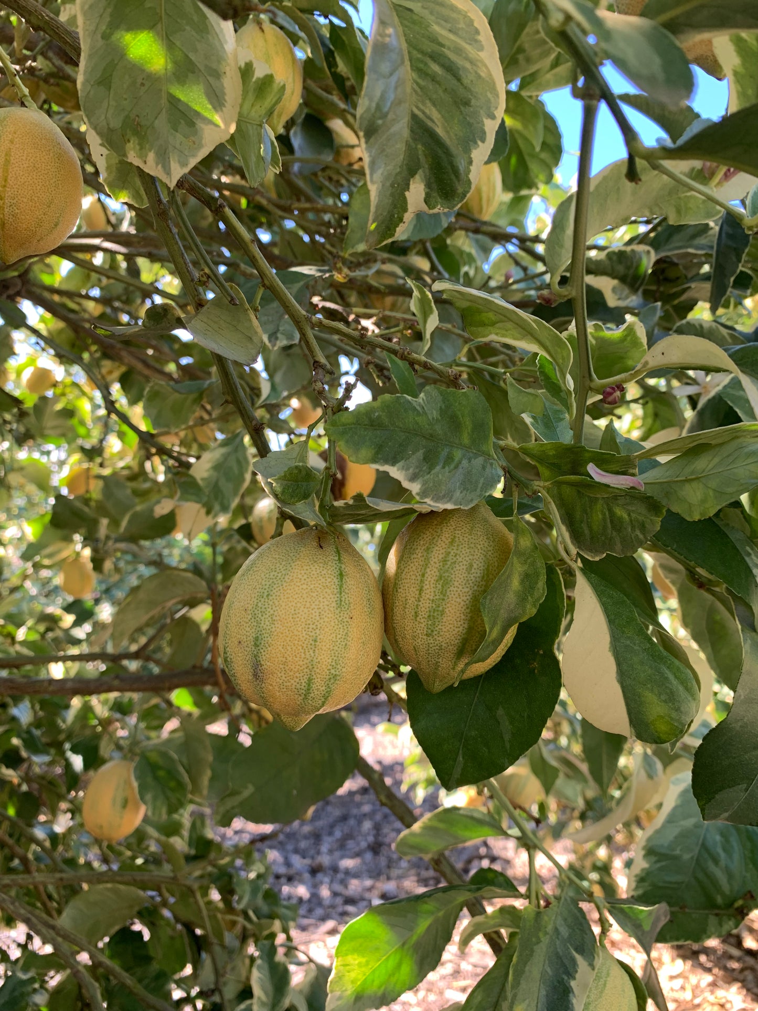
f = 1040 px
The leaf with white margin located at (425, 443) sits 407 millimetres from the camera.
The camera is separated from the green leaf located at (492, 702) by 477 millimetres.
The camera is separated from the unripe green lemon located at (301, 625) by 433 millimetres.
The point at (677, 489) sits 428 millimetres from the camera.
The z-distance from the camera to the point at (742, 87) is 442 millimetres.
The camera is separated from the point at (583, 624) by 445 millimetres.
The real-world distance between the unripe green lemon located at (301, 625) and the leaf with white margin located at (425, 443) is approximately 93 millimetres.
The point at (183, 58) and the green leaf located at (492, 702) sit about 304 millimetres from each other.
